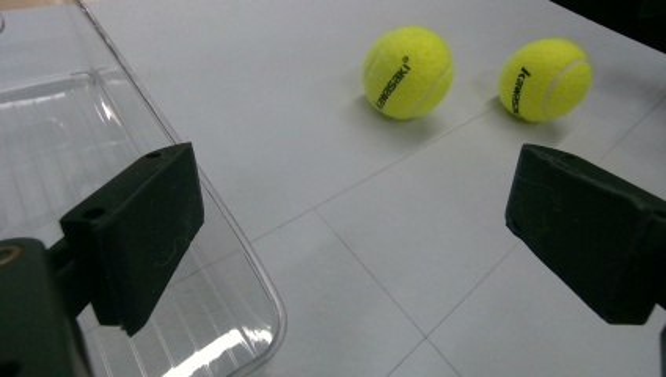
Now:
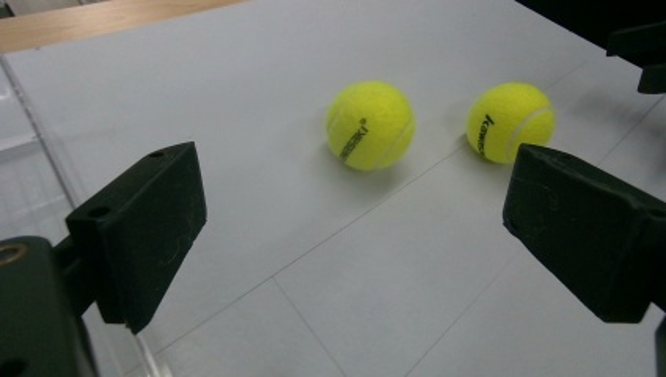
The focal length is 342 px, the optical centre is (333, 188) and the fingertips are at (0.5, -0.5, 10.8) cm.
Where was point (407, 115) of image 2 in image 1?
[448, 58]
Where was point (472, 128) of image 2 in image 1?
[506, 84]
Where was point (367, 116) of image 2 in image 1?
[409, 54]
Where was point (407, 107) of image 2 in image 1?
[448, 51]
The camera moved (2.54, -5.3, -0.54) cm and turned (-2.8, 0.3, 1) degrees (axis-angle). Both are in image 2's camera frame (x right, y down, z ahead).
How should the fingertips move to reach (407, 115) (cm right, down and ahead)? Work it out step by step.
Match in image 1: (448, 58)
Lens distortion: small
Without the rotation = (448, 58) rotated by (2.8, -0.3, -1) degrees = (446, 37)
Disparity in y = 37 - 115 = -78 px
Pixels from centre = 37 - 188 = -151 px
Depth = (focal length × move down - pixels from centre × move ahead) / disparity = (342 × (-5.3) - (-151) × (-0.54)) / (-78) = (-1812.6 - 81.54) / (-78) = -1894.14 / (-78) = 24.3 cm
Right of the camera = (x - centre x) × depth / focal length = (407 - 333) × 24.3 / 342 = 5.3 cm
Down from the camera = (y - centre y) × depth / focal length = (115 - 188) × 24.3 / 342 = -5.2 cm
From the fingertips = (right, down, depth) - fingertips = (5.3, -5.2, 24.3) - (0.5, -0.5, 10.8) = (4.8, -4.7, 13.5) cm
Between the fingers? no
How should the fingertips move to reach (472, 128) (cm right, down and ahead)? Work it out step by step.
Match in image 1: (506, 84)
Lens distortion: small
Without the rotation = (506, 84) rotated by (2.8, -0.3, -1) degrees = (505, 63)
Disparity in y = 63 - 128 = -65 px
Pixels from centre = 63 - 188 = -125 px
Depth = (focal length × move down - pixels from centre × move ahead) / disparity = (342 × (-5.3) - (-125) × (-0.54)) / (-65) = (-1812.6 - 67.5) / (-65) = -1880.1 / (-65) = 28.9 cm
Right of the camera = (x - centre x) × depth / focal length = (472 - 333) × 28.9 / 342 = 11.7 cm
Down from the camera = (y - centre y) × depth / focal length = (128 - 188) × 28.9 / 342 = -5.1 cm
From the fingertips = (right, down, depth) - fingertips = (11.7, -5.1, 28.9) - (0.5, -0.5, 10.8) = (11.2, -4.6, 18.1) cm
Between the fingers? no
